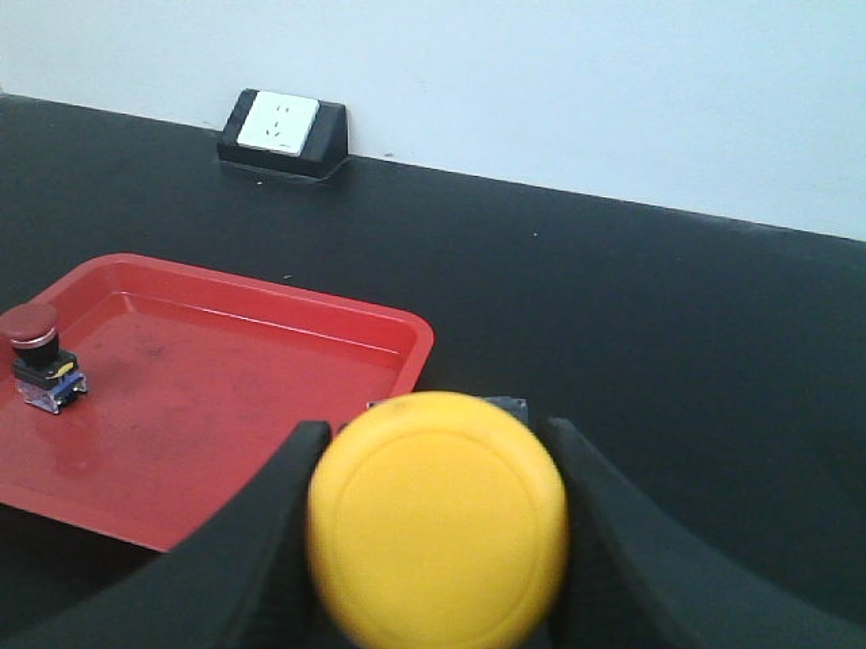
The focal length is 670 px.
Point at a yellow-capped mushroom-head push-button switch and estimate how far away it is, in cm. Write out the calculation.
Location: (437, 533)
Edges: (309, 520), (566, 520)
Apparent size = 566 - 309 = 257 px
Actual size ≈ 3.4 cm
Depth = focal length × actual size / apparent size = 670 × 3.4 / 257 = 8.9 cm
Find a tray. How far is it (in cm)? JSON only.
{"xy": [206, 364], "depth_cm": 55.0}
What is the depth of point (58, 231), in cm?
71.1
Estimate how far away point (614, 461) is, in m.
0.493
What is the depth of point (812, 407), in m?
0.553
